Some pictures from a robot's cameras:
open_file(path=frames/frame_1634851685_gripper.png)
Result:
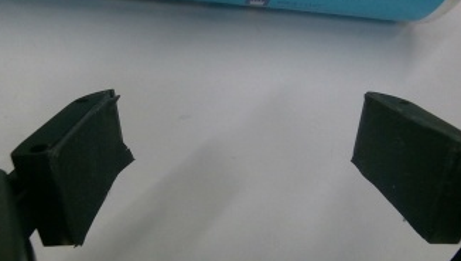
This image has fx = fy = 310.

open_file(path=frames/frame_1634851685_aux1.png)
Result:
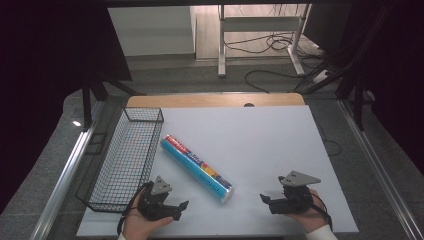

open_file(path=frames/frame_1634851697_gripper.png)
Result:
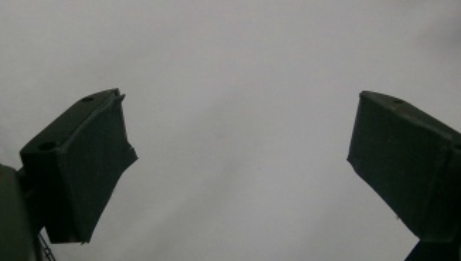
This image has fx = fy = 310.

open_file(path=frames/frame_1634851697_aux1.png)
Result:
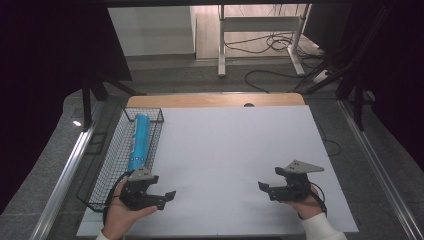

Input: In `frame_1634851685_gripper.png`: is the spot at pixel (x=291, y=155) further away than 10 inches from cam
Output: no
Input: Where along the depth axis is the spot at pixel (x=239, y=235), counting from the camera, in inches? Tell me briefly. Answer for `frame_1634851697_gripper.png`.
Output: Depth: 6.8 inches.
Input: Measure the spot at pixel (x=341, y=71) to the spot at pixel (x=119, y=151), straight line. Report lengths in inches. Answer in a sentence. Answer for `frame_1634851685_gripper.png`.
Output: It comes to 5.0 inches.
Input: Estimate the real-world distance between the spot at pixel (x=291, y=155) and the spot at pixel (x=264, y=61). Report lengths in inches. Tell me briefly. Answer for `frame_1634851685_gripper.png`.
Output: Best guess: 2.1 inches.
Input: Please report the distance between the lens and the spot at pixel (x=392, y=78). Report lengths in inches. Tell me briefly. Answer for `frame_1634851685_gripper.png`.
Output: 6.9 inches.
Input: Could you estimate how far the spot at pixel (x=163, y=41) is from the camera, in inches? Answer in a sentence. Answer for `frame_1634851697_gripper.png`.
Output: The spot at pixel (x=163, y=41) sits about 8.4 inches away.
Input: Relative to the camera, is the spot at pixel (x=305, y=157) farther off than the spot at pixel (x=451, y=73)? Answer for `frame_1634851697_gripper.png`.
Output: no
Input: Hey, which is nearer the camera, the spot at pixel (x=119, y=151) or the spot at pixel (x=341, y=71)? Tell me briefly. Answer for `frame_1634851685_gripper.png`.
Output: The spot at pixel (x=119, y=151), by the look of it.
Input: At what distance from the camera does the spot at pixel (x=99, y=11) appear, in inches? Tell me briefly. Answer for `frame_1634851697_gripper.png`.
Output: 8.4 inches, roughly.
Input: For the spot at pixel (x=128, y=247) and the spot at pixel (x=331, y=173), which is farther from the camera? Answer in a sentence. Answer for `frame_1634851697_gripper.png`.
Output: That's the spot at pixel (x=331, y=173).
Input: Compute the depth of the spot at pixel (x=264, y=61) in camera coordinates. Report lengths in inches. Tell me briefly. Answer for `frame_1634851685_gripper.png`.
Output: Close to 6.7 inches.
